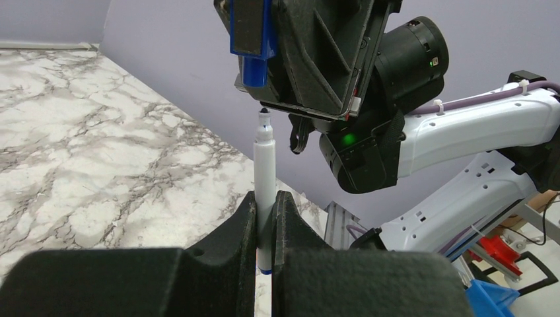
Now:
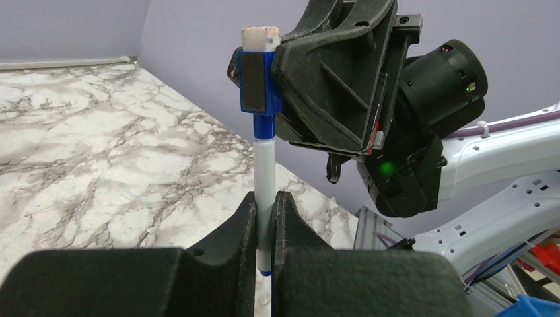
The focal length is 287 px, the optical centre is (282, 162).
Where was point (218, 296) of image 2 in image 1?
on the gripper
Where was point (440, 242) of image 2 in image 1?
[404, 228]
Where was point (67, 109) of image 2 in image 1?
[18, 93]
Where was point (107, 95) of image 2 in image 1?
[65, 81]
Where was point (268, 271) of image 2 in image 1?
on the gripper
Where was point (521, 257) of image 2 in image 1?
[471, 249]
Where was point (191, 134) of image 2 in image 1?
[160, 126]
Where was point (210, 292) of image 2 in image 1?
on the gripper
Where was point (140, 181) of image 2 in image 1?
[104, 173]
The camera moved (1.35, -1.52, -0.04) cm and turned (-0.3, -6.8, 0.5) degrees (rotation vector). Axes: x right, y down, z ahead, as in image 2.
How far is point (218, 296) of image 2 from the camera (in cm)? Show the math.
In image 1: it moves with the camera, so can't triangulate
Depth ≈ 5.1 cm
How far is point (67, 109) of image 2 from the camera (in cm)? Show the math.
In image 1: (18, 93)
Lens distortion: small
Without the rotation = (18, 93) rotated by (0.3, 6.8, -0.5) degrees = (74, 100)
Parallax in y = 100 - 109 = -9 px, too small to triangulate
Depth ≈ 50.1 cm
